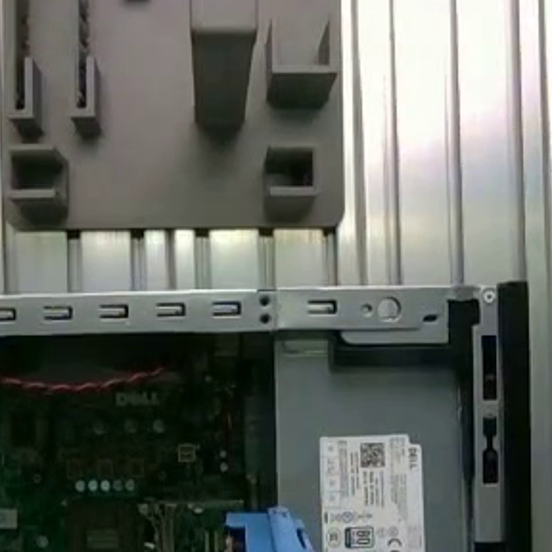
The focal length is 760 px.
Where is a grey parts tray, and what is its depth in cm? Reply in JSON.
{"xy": [173, 92], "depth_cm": 46.4}
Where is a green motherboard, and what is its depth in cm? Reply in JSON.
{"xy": [37, 497], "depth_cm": 45.2}
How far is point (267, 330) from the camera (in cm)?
29.9
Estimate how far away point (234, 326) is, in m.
0.30
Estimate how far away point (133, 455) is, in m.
0.45
